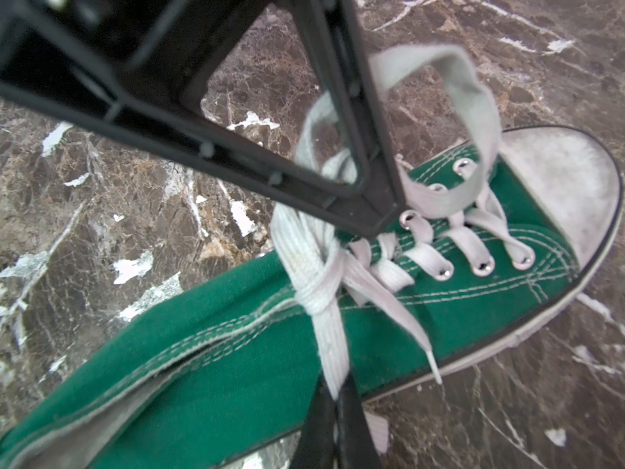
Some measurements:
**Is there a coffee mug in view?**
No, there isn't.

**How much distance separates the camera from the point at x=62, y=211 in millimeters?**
185 millimeters

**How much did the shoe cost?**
The photo can't show what the shoe cost, so I can't tell.

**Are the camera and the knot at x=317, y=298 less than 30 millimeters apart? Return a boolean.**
False

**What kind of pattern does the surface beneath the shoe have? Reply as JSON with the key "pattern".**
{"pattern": "marbled brown with white veins and patches"}

